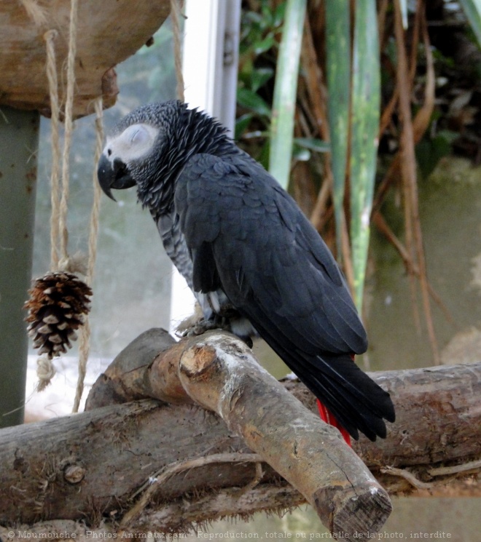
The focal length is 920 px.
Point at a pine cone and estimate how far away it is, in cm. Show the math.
Location: (56, 311)
Edges: (46, 353), (66, 272)
Span in the image = sqrt((66 - 46)^2 + (353 - 272)^2) = 83 px
Physical span ≈ 7.2 cm
Distance from the camera = focal length * physical span / span in the image = 920 * 7.2 / 83 = 79.8 cm
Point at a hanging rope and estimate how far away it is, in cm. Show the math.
Location: (92, 257)
Edges: (74, 412), (100, 97)
Span in the image = sqrt((100 - 74)^2 + (412 - 97)^2) = 316 px
Physical span ≈ 28.6 cm
Distance from the camera = focal length * physical span / span in the image = 920 * 28.6 / 316 = 83.3 cm
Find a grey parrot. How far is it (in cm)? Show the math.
Location: (246, 252)
Edges: (133, 112), (383, 435)
Span in the image = sqrt((383 - 133)^2 + (435 - 112)^2) = 408 px
Physical span ≈ 38.0 cm
Distance from the camera = focal length * physical span / span in the image = 920 * 38.0 / 408 = 85.7 cm
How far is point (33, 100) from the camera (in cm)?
86.5
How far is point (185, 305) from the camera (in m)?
1.166
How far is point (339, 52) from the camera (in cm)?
121.2
